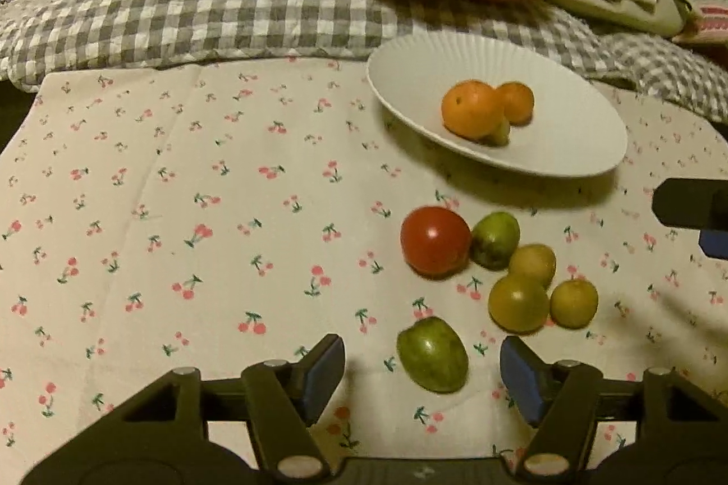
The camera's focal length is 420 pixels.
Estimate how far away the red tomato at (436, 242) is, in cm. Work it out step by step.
True span: about 3.7 cm
Opposite edges: (400, 242), (471, 242)
Apparent span = 471 - 400 = 71 px
Depth = focal length * true span / apparent span = 420 * 3.7 / 71 = 21.9 cm
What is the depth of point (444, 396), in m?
0.180
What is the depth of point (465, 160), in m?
0.298
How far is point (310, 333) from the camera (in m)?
0.190
